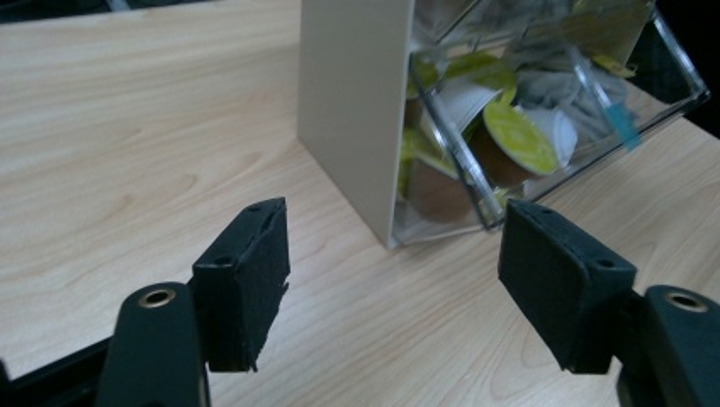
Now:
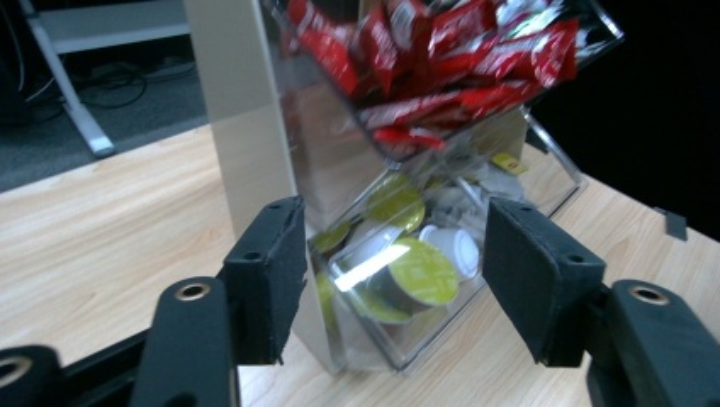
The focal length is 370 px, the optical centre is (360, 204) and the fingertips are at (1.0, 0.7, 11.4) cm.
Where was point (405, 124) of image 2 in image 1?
out of view
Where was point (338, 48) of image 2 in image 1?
out of view
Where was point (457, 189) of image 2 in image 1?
[557, 73]
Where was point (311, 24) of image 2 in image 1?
out of view
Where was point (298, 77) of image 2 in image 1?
out of view
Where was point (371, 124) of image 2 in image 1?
out of view
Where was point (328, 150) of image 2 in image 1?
out of view
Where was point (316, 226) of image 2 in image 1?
[422, 39]
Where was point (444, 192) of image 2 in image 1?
[539, 76]
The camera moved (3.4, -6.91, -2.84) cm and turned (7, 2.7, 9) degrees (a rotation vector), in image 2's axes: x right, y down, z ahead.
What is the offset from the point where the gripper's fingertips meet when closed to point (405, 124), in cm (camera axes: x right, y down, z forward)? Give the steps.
In image 1: out of view, so can't triangulate
Depth ≈ 13.7 cm
Right of the camera = (x - centre x) · depth / focal length = (405 - 360) · 13.7 / 370 = 1.7 cm
Down from the camera = (y - centre y) · depth / focal length = (124 - 204) · 13.7 / 370 = -3.0 cm
Offset = (right, down, depth) - fingertips = (1.7, -3.0, 13.7) - (1.0, 0.7, 11.4) = (0.7, -3.7, 2.3) cm
Is that point where the fingertips would close? no
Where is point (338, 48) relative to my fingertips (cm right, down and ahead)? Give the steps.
In image 1: out of view, so can't triangulate
Depth ≈ 14.4 cm
Right of the camera = (x - centre x) · depth / focal length = (338 - 360) · 14.4 / 370 = -0.9 cm
Down from the camera = (y - centre y) · depth / focal length = (48 - 204) · 14.4 / 370 = -6.1 cm
Offset = (right, down, depth) - fingertips = (-0.9, -6.1, 14.4) - (1.0, 0.7, 11.4) = (-1.9, -6.8, 3.0) cm
Is that point where the fingertips would close? no
